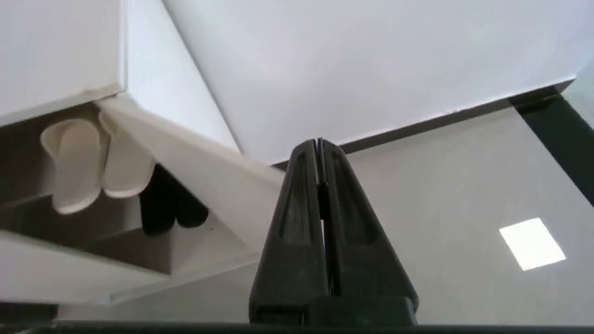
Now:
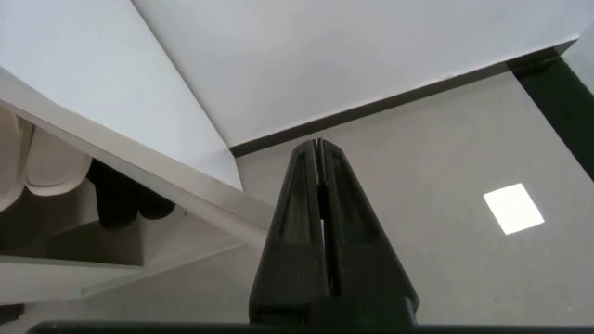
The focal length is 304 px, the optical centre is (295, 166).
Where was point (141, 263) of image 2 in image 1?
[169, 272]
